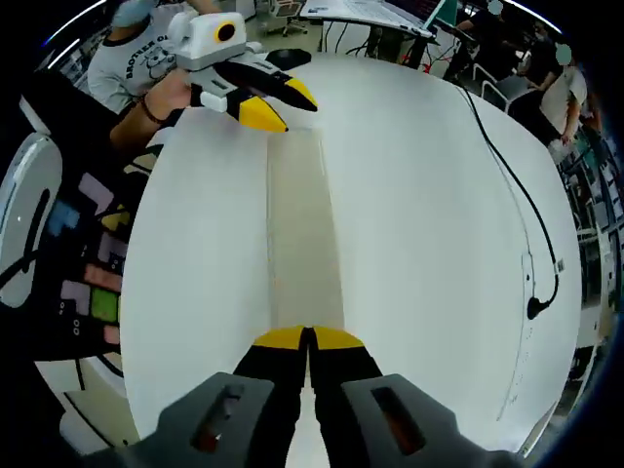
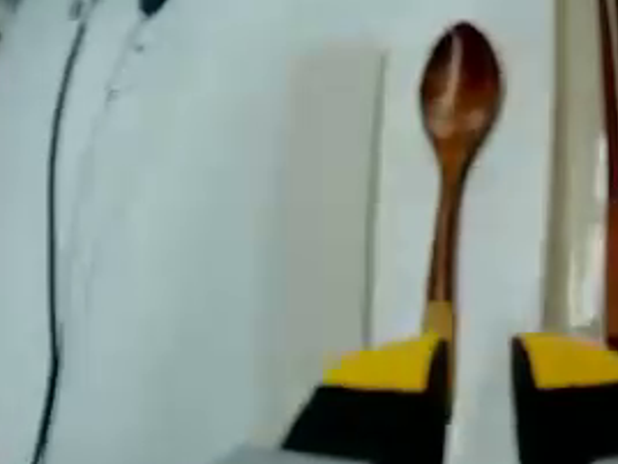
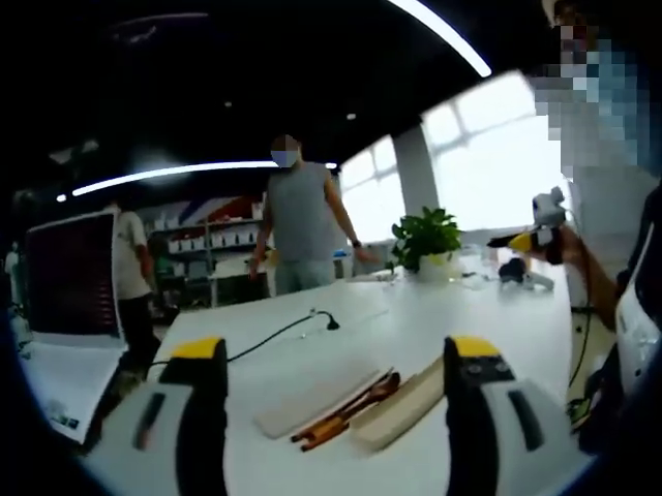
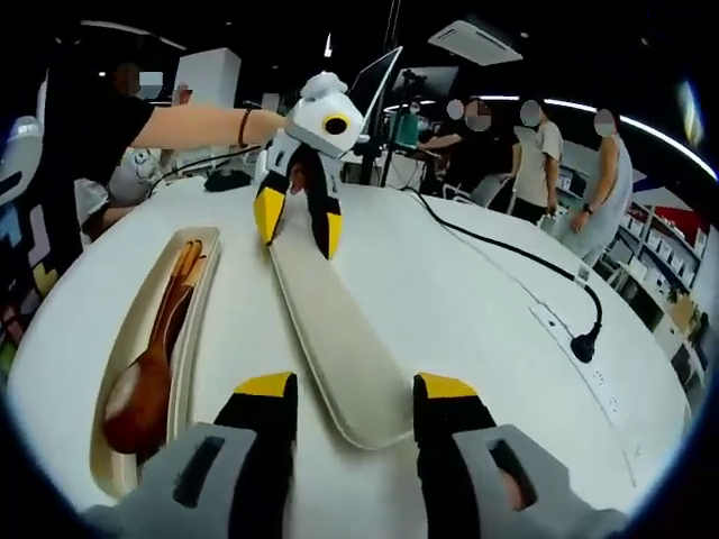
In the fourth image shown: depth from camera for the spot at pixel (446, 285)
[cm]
23.6 centimeters
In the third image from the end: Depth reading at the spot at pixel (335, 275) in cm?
22.9 centimeters
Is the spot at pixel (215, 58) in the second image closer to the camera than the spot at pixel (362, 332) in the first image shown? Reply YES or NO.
NO
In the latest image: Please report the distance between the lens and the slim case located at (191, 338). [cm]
11.2 centimeters
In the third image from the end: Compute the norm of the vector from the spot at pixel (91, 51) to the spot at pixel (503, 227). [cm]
44.7 centimeters
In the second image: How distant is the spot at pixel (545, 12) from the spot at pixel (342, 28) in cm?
11.9 centimeters
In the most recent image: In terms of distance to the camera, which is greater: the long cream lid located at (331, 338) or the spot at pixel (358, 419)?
the long cream lid located at (331, 338)
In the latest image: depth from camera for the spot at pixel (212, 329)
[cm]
13.5 centimeters
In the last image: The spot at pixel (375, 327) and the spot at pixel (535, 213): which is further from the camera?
the spot at pixel (535, 213)
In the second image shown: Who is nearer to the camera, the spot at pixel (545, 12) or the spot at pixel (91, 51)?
the spot at pixel (545, 12)
